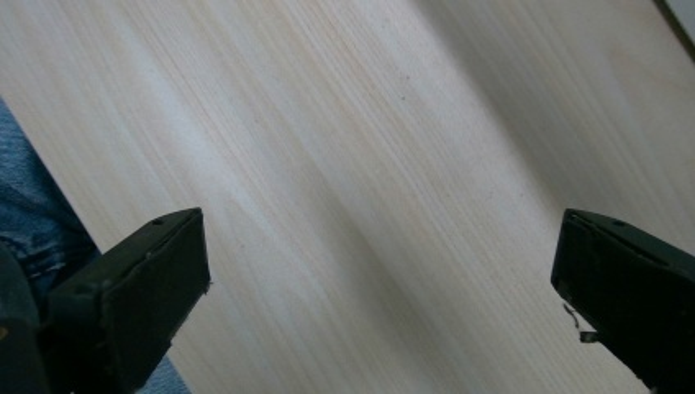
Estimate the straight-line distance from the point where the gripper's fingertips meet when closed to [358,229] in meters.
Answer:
0.047

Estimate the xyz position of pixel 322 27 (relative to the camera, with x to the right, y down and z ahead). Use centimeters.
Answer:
(-1.1, -7.5, 15.8)

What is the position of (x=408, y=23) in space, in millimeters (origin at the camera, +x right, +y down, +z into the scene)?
(27, -76, 156)

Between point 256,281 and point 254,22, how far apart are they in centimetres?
11.7

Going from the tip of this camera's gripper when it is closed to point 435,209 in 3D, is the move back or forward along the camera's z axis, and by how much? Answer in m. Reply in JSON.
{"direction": "forward", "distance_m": 0.044}

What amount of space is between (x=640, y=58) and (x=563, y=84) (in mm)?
34

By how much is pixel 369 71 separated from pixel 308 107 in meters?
0.031

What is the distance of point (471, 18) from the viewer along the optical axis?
0.507ft

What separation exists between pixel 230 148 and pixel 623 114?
6.78 inches

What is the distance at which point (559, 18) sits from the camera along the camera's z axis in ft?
0.501

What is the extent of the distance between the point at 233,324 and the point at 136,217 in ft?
0.217

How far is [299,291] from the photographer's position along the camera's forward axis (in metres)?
0.160

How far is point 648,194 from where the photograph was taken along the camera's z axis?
152 mm

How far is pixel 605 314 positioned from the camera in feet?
0.251

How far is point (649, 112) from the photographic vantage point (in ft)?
0.496

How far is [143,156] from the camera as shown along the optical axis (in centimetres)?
16.3

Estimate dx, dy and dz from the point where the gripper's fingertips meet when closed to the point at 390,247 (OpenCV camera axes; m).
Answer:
(0.011, 0.016, 0.045)

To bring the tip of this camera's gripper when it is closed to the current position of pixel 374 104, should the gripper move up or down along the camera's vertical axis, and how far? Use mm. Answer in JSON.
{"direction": "up", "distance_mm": 47}

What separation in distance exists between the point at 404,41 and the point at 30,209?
230 millimetres

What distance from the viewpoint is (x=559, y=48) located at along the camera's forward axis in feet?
0.501

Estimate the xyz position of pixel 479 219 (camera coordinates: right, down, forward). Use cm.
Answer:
(5.8, 1.0, 15.5)

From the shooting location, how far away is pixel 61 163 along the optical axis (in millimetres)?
165
